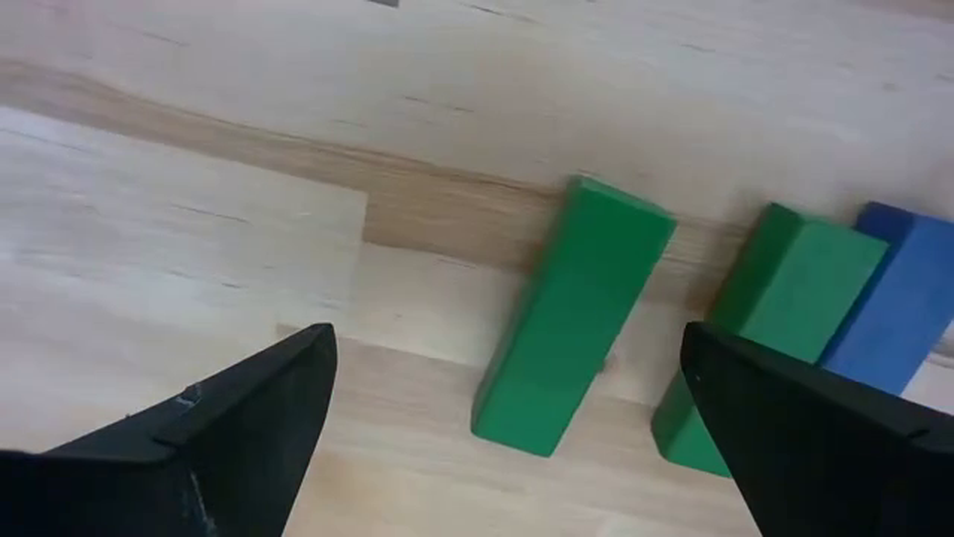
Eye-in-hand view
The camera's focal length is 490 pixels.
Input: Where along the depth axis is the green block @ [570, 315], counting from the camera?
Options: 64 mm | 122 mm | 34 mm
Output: 122 mm
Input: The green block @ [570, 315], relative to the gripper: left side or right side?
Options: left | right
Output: right
